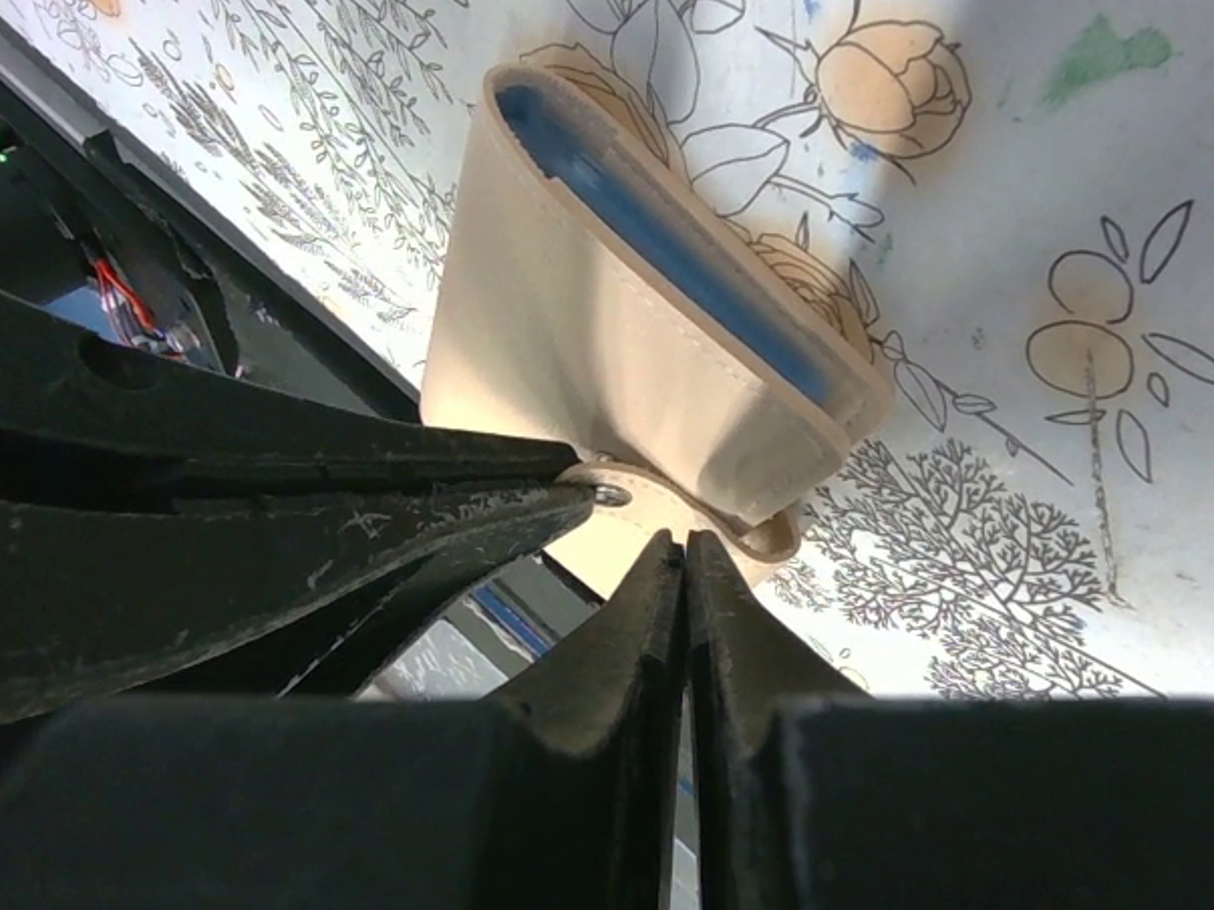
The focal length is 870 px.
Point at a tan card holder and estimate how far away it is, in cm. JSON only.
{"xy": [631, 347], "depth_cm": 13.4}
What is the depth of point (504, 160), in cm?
12.6
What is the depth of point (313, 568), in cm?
10.7
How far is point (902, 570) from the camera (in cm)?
15.1
